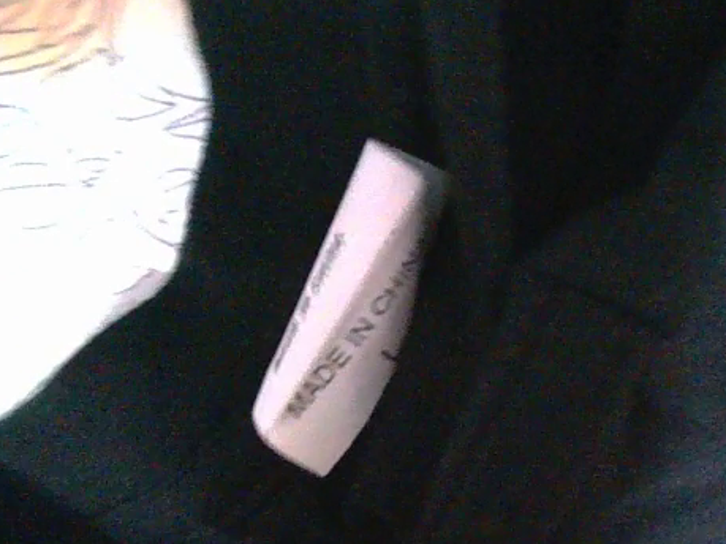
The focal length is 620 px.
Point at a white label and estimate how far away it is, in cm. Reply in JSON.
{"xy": [348, 309], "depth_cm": 7.8}
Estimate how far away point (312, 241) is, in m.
0.08
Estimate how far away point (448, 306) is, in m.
0.08
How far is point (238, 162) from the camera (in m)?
0.08
